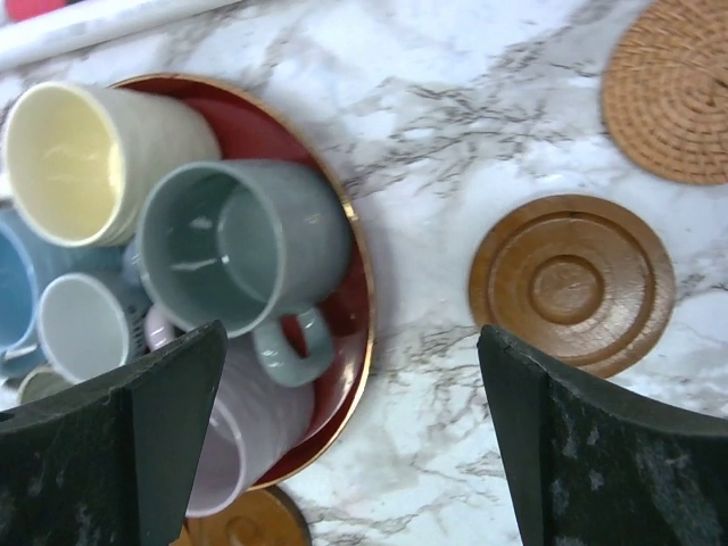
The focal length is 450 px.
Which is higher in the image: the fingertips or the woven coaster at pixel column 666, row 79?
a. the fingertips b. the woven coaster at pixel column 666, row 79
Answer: b. the woven coaster at pixel column 666, row 79
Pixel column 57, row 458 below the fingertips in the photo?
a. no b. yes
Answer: b. yes
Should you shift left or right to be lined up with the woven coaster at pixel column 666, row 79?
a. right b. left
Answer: a. right
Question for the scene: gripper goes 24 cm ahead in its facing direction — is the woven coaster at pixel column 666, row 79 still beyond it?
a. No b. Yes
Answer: a. No
